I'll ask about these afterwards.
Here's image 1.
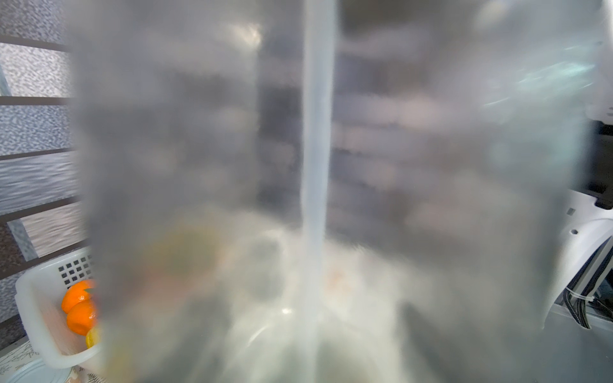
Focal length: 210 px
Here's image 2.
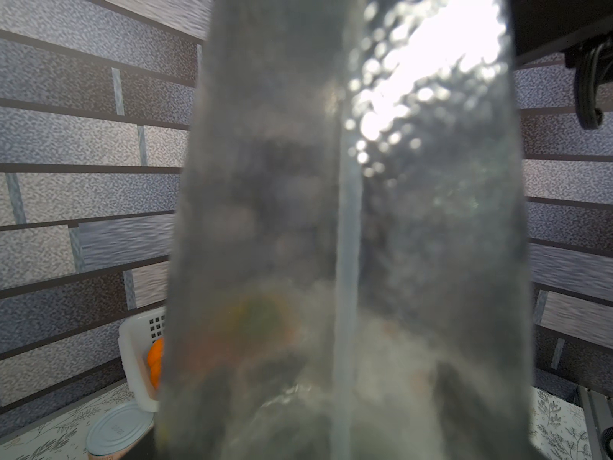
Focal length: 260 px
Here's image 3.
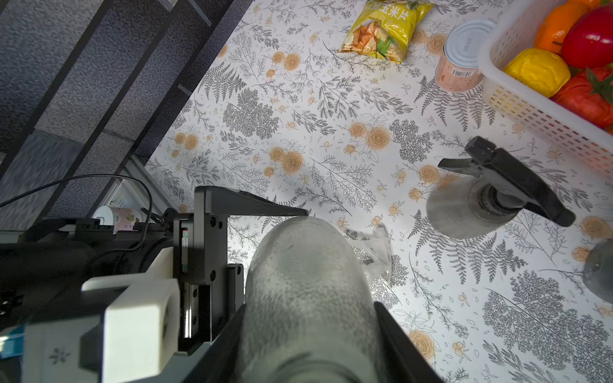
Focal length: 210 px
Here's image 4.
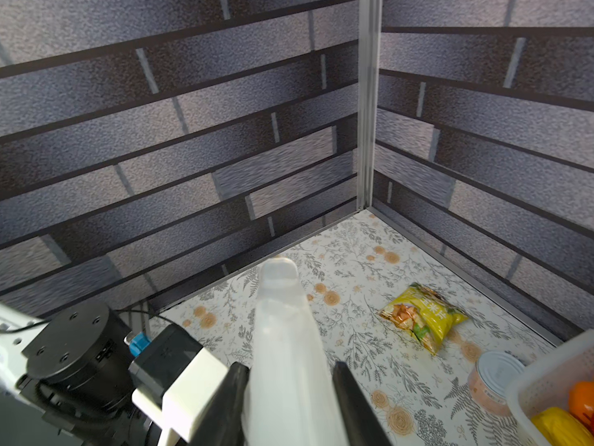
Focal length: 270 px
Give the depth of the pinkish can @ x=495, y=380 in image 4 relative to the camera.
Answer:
Approximately 44.9 centimetres
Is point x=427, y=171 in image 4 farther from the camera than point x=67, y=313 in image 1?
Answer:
Yep
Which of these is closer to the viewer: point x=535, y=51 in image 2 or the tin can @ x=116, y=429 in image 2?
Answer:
Point x=535, y=51 in image 2
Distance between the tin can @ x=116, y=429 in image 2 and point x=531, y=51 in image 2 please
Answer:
Approximately 55.5 centimetres
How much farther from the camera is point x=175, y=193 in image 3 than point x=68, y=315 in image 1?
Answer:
14.5 centimetres
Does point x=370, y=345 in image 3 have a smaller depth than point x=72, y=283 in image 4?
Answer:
Yep
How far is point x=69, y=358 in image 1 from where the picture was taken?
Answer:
Approximately 28.3 centimetres
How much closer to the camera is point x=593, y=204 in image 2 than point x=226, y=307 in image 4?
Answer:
22.1 centimetres
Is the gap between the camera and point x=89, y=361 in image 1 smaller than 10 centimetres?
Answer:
Nope
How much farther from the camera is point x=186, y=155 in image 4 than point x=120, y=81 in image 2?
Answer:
10.4 centimetres
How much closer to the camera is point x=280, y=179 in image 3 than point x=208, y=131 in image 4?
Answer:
15.0 centimetres
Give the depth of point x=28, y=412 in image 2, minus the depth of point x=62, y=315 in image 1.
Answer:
9.0 centimetres
